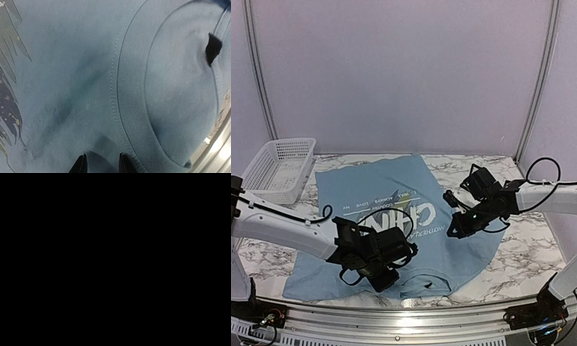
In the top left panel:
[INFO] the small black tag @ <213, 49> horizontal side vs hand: right
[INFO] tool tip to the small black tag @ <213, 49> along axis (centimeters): 3
